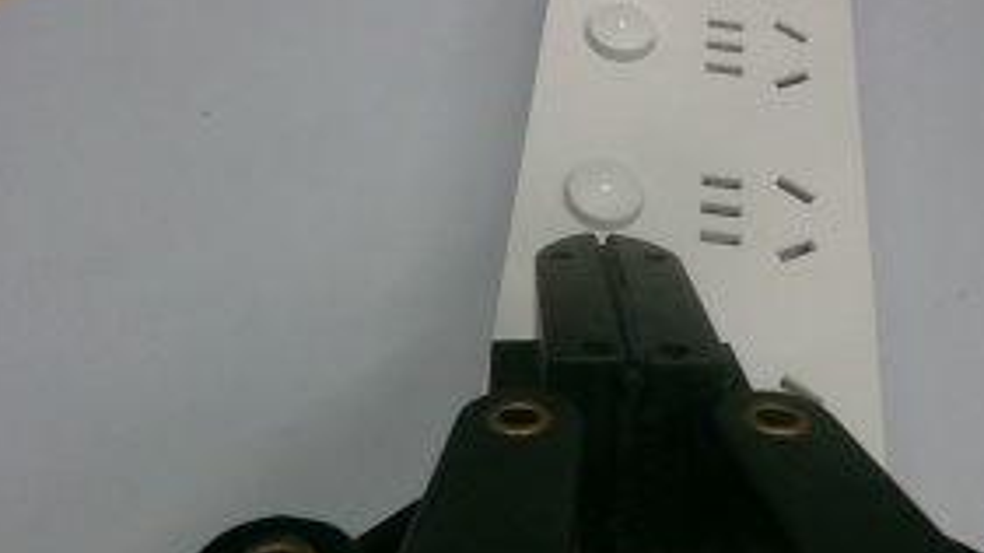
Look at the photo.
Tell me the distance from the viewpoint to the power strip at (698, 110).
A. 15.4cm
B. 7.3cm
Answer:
A
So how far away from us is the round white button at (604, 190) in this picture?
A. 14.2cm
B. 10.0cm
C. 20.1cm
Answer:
A
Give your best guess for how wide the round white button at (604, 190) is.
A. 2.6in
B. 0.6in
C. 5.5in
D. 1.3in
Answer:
B
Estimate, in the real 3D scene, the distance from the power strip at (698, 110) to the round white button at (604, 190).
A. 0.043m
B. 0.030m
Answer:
B
